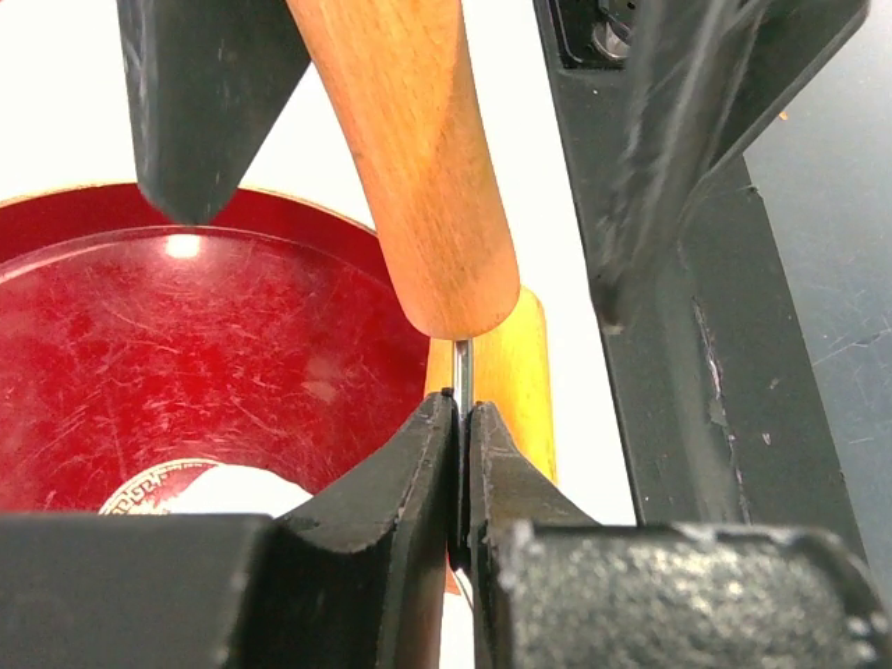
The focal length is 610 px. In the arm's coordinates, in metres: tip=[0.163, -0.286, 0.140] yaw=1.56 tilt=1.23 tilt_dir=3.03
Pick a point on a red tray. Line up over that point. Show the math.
Red tray: at (105, 363)
Spot straight below the gripper: (462, 410)
Error right in the picture ≈ -0.122 m
Error up in the picture ≈ 0.038 m
Picture right, in the arm's axes = (cos(yaw), sin(yaw)) = (cos(1.56), sin(1.56)) = (0.011, 1.000)
Picture up, in the arm's axes = (-sin(yaw), cos(yaw)) = (-1.000, 0.011)
Move = error right · picture right + error up · picture up = -0.122 · (0.011, 1.000) + 0.038 · (-1.000, 0.011) = (-0.039, -0.122) m
Target = tip + move = (0.163, -0.286) + (-0.039, -0.122) = (0.124, -0.408) m
Distance to move = √((-0.039)² + (-0.122)²) = 0.128 m
Lined up before moving (within 0.02 m)? 0.128 ≥ 0.02, so no
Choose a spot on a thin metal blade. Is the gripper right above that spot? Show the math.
Thin metal blade: at (460, 365)
Spot straight below the gripper: (462, 410)
Error right in the picture ≈ -0.004 m
Error up in the picture ≈ 0.008 m
Picture right, in the arm's axes = (cos(yaw), sin(yaw)) = (cos(1.56), sin(1.56)) = (0.011, 1.000)
Picture up, in the arm's axes = (-sin(yaw), cos(yaw)) = (-1.000, 0.011)
Move = error right · picture right + error up · picture up = -0.004 · (0.011, 1.000) + 0.008 · (-1.000, 0.011) = (-0.008, -0.004) m
Target = tip + move = (0.163, -0.286) + (-0.008, -0.004) = (0.155, -0.290) m
Distance to move = √((-0.008)² + (-0.004)²) = 0.009 m
Lined up (within 0.02 m)? 0.009 < 0.02, so yes
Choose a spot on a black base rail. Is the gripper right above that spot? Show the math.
Black base rail: at (718, 363)
Spot straight below the gripper: (462, 410)
Error right in the picture ≈ 0.180 m
Error up in the picture ≈ 0.068 m
Picture right, in the arm's axes = (cos(yaw), sin(yaw)) = (cos(1.56), sin(1.56)) = (0.011, 1.000)
Picture up, in the arm's axes = (-sin(yaw), cos(yaw)) = (-1.000, 0.011)
Move = error right · picture right + error up · picture up = 0.180 · (0.011, 1.000) + 0.068 · (-1.000, 0.011) = (-0.066, 0.181) m
Target = tip + move = (0.163, -0.286) + (-0.066, 0.181) = (0.097, -0.105) m
Distance to move = √((-0.066)² + 0.181²) = 0.193 m
Lined up (within 0.02 m)? 0.193 ≥ 0.02, so no
